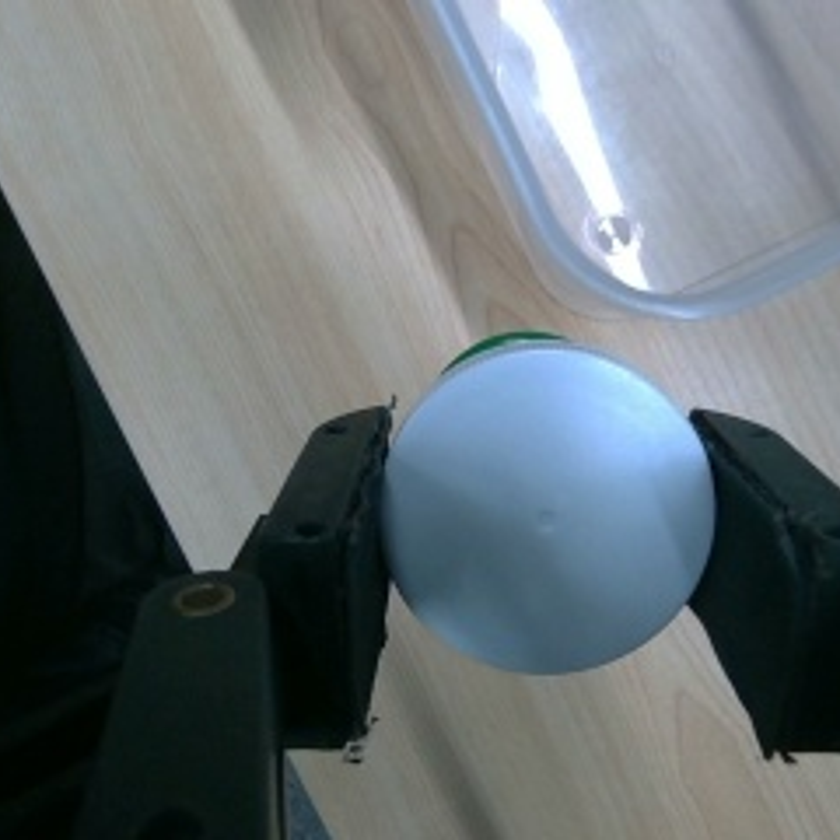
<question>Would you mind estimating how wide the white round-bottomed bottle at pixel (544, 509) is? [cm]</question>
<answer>3.9</answer>
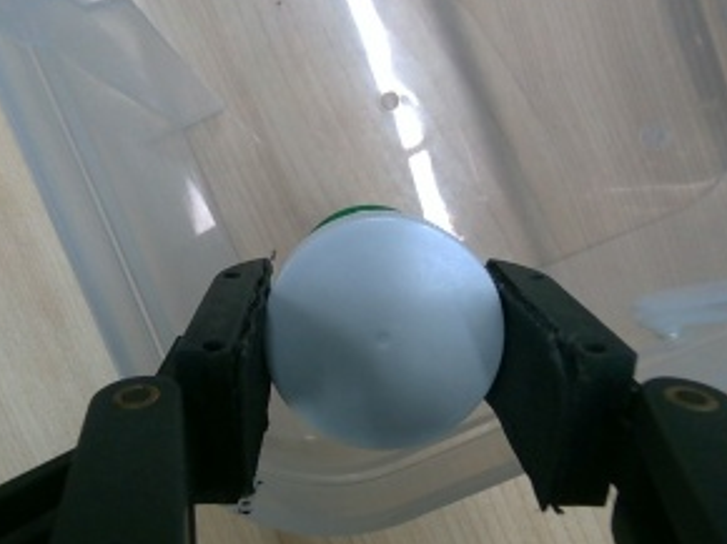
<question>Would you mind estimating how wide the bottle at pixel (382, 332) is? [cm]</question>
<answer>3.8</answer>
